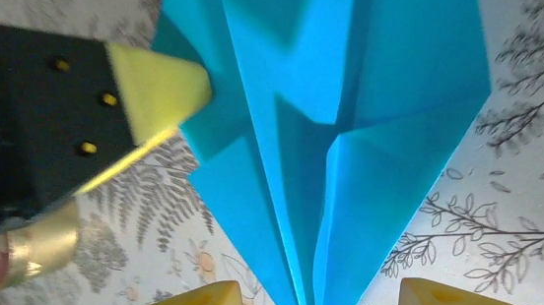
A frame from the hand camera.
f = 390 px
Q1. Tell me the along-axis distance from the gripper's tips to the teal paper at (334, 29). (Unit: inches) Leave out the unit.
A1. 2.5

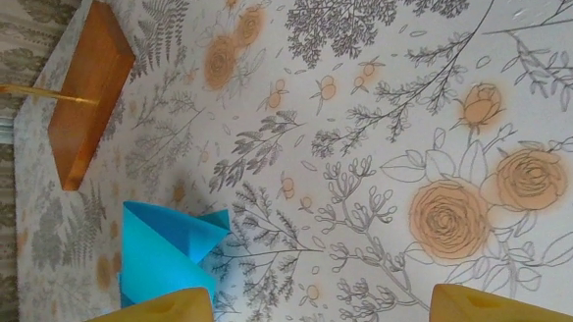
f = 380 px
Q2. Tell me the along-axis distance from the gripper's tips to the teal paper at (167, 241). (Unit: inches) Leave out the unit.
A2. 5.9

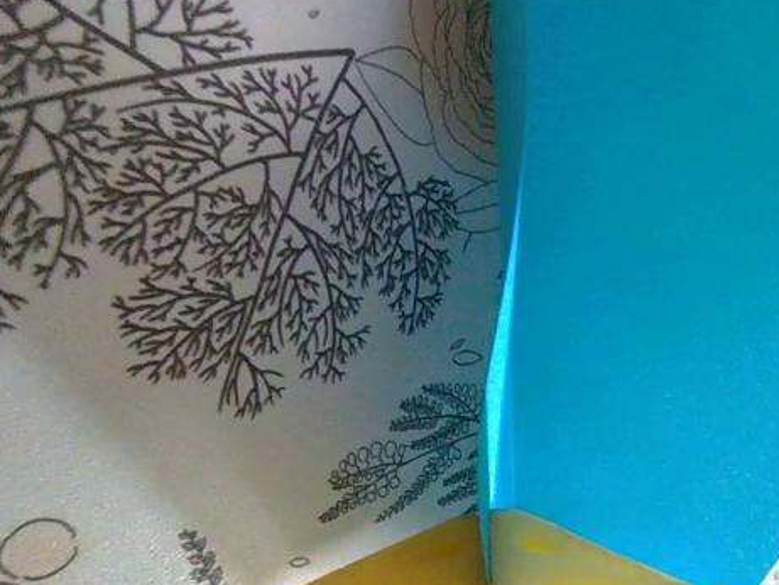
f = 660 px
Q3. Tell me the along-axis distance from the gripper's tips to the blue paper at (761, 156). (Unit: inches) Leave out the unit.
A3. 1.4

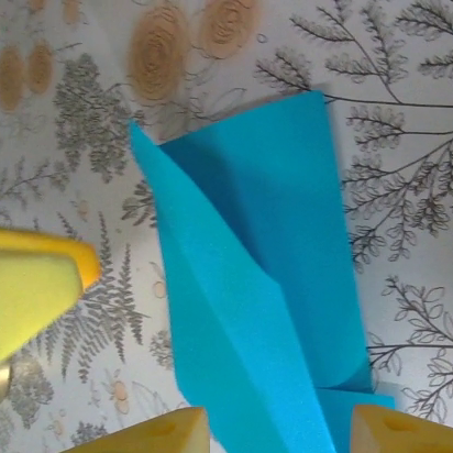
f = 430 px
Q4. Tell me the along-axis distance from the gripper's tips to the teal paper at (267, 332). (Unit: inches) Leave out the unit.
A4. 2.3

